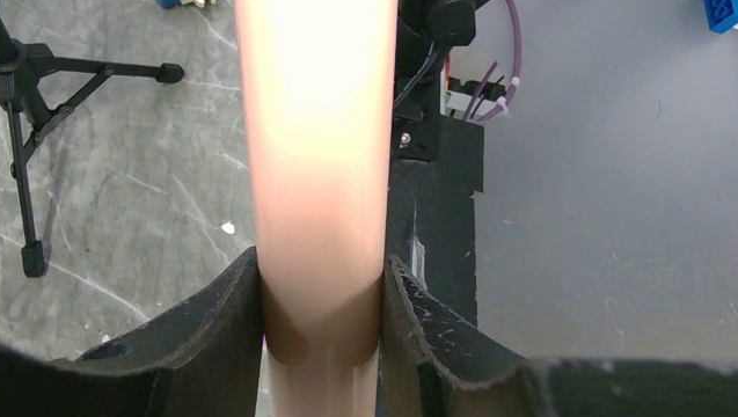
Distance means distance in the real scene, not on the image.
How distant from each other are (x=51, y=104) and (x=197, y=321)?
1.104ft

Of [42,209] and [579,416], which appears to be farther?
[42,209]

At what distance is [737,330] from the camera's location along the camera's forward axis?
0.46 meters

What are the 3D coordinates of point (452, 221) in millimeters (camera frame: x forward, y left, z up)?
(405, -66, -11)

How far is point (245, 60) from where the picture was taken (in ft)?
0.33

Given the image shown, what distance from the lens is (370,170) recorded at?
0.358 feet

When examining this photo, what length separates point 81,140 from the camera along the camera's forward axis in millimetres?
344

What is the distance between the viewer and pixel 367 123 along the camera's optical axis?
0.340 ft

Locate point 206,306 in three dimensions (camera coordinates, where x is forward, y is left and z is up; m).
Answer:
(0.097, 0.032, -0.019)

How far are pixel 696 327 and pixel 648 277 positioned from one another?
58mm

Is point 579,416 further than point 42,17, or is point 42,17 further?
point 42,17

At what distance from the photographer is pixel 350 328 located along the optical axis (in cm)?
12.3

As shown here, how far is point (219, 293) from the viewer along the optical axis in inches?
4.13

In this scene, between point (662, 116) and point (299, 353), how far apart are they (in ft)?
1.75

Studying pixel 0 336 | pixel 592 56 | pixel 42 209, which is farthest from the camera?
pixel 592 56

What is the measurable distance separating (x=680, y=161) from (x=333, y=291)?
51.5cm

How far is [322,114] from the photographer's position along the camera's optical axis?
9.9cm

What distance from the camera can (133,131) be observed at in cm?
35.7

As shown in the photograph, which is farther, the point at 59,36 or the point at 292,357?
the point at 59,36

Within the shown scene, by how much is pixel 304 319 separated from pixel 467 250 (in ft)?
0.97

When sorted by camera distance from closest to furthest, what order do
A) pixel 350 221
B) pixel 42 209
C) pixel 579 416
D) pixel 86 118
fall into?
pixel 579 416 < pixel 350 221 < pixel 42 209 < pixel 86 118

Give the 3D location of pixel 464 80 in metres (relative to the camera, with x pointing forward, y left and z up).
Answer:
(0.464, -0.087, 0.118)
